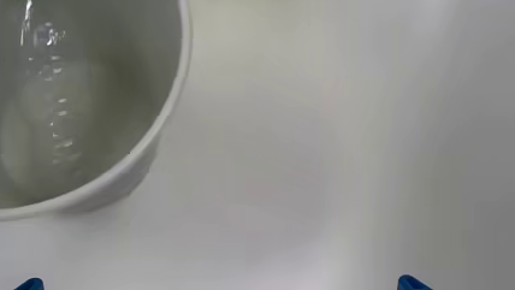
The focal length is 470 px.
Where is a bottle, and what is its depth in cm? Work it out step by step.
Location: (46, 125)
Edge pixels: (8, 81), (91, 82)
Apparent size = √((91 - 8)² + (82 - 81)²) = 83 px
Actual size ≈ 7.7 cm
Distance = focal length · actual size / apparent size = 470 · 7.7 / 83 = 43.6 cm
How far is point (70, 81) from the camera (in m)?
0.48
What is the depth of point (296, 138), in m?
0.50
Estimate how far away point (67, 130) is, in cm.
46.5
